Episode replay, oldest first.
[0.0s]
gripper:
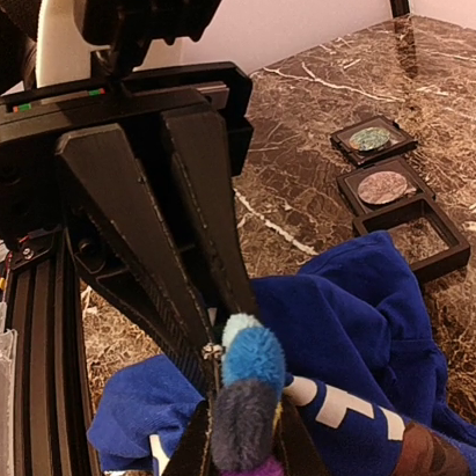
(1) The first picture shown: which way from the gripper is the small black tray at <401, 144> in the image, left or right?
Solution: right
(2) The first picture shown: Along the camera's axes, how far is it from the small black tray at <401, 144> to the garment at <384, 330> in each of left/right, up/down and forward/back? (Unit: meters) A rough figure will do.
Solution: left: 0.08 meters, down: 0.14 meters and back: 0.16 meters
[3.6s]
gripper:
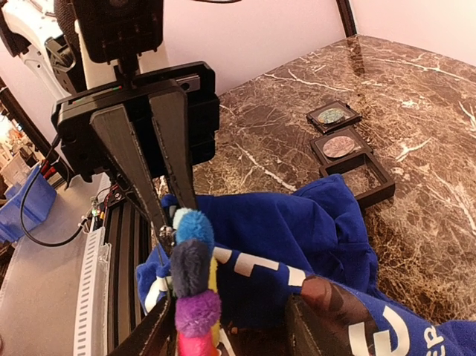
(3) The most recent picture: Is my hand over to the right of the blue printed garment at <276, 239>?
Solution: no
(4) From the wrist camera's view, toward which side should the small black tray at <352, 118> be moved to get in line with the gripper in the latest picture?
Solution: left
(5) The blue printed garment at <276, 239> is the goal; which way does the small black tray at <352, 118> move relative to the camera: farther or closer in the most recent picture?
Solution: closer
